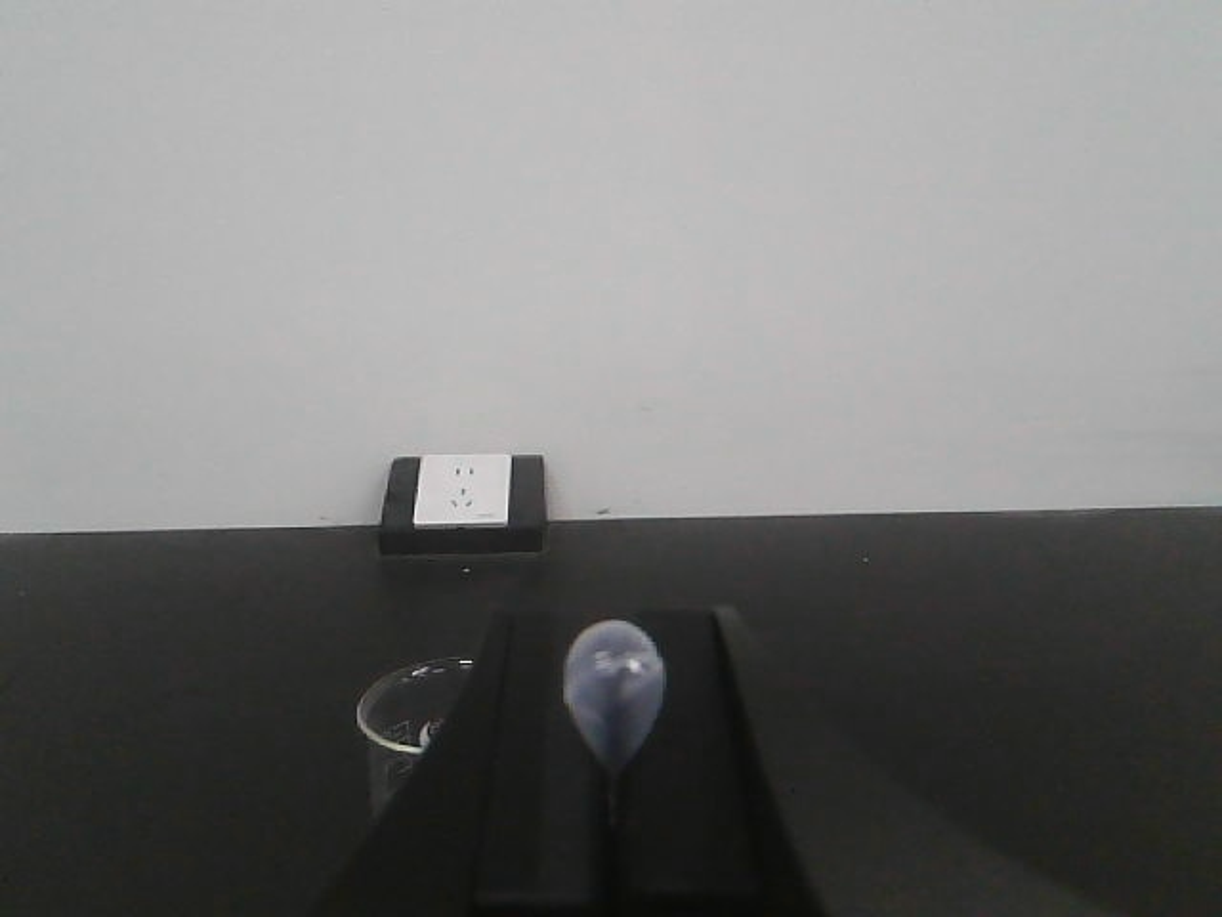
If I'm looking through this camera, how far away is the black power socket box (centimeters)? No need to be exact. 86 centimeters.
